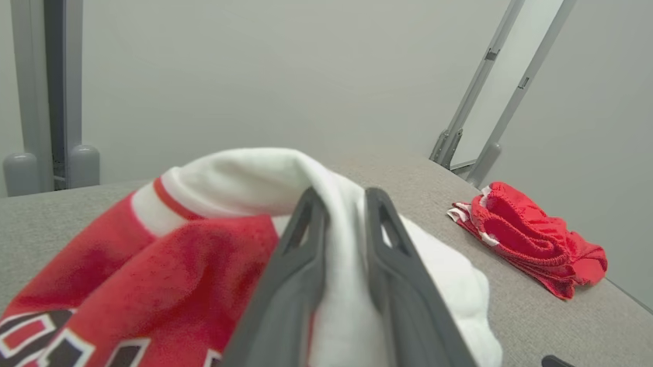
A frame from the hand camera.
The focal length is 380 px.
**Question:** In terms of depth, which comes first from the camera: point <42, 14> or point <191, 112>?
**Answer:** point <42, 14>

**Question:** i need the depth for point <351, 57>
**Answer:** approximately 760 mm

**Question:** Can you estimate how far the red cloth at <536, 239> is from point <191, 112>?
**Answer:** approximately 543 mm

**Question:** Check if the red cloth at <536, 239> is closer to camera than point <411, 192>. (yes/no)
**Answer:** yes

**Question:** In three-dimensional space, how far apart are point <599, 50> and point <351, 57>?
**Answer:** approximately 542 mm

